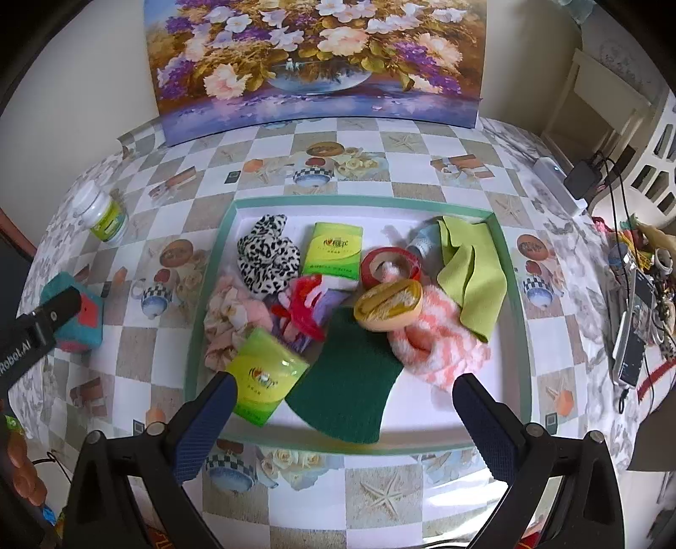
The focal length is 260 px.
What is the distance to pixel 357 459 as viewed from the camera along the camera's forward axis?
0.600ft

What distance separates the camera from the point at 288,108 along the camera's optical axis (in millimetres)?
343

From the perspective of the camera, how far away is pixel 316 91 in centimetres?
32.1

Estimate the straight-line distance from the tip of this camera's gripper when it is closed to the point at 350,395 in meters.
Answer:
0.056

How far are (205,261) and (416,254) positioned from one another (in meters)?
0.222

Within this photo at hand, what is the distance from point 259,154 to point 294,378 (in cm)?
31.7

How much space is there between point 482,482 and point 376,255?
9.31 inches

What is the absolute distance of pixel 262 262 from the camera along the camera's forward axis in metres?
0.209

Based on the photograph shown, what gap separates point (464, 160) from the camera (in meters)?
0.315

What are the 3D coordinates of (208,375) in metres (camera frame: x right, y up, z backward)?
(-0.120, -0.069, -0.203)

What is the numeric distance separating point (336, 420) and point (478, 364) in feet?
0.433

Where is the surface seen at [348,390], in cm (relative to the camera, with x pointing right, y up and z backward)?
(0.4, -6.6, -17.6)

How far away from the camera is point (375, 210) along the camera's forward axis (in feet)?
0.859

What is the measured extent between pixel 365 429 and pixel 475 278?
13.9 centimetres

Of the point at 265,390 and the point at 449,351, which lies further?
the point at 265,390

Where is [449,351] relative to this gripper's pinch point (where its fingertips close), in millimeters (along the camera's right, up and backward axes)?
(64, 4, -18)

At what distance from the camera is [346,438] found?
0.539 feet

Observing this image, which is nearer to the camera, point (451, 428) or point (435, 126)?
point (451, 428)

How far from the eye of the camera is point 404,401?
199 millimetres

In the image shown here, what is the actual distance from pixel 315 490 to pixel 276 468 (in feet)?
0.123

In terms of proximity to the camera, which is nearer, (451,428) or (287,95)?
(451,428)

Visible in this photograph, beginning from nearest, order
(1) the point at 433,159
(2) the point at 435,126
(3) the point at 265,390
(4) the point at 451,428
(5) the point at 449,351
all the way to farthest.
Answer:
(5) the point at 449,351, (3) the point at 265,390, (4) the point at 451,428, (1) the point at 433,159, (2) the point at 435,126

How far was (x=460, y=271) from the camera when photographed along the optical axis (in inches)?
7.35

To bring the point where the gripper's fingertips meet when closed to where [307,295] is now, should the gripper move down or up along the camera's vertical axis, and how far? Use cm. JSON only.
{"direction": "up", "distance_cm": 3.8}

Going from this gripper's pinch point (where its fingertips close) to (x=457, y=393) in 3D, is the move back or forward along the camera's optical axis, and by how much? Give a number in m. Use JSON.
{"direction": "back", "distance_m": 0.032}

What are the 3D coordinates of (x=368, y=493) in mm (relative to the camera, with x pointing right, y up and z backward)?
(21, -162, -169)

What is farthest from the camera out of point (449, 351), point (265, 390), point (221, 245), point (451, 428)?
point (221, 245)
